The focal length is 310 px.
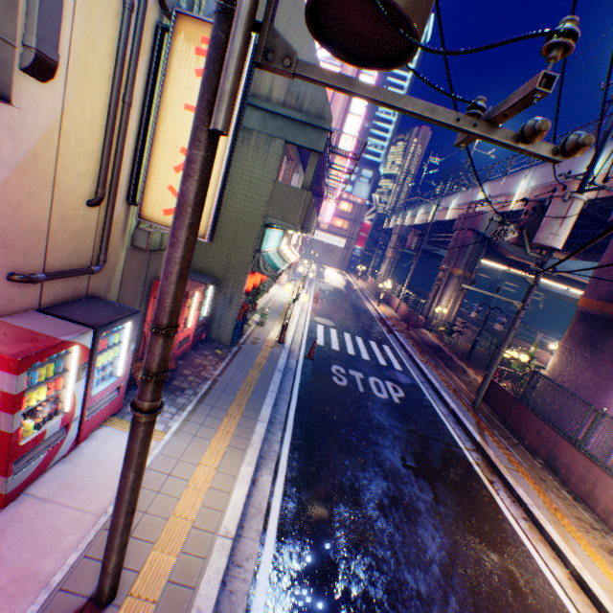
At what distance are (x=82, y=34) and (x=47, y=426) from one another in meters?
5.06

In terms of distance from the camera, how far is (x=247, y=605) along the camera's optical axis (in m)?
3.76

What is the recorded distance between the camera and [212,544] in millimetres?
4105

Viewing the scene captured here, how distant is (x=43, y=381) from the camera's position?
391 centimetres

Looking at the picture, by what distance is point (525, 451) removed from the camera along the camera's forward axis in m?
9.49

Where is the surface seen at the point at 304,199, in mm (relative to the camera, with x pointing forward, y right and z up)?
(9172, -72, 3196)

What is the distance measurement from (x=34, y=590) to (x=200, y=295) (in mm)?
6151

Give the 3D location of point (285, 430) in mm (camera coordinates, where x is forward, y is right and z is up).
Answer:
(7219, -485, -2921)

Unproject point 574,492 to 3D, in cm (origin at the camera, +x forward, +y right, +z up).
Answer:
(799, 698, -486)

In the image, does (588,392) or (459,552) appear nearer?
(459,552)

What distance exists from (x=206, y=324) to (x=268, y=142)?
19.0 feet

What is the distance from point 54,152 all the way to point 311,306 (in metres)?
16.9

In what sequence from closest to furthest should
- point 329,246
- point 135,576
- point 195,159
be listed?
point 195,159 < point 135,576 < point 329,246

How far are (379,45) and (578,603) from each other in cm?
856

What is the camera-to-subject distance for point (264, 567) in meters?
4.23

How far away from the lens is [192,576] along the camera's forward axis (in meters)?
3.70

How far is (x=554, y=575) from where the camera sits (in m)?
5.62

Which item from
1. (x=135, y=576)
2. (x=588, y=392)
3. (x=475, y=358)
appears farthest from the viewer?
(x=475, y=358)

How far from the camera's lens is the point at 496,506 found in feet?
22.8

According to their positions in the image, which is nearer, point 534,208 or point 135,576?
point 135,576

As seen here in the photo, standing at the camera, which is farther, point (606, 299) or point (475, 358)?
point (475, 358)

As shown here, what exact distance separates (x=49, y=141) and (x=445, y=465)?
10.00 meters

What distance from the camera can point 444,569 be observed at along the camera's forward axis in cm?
505
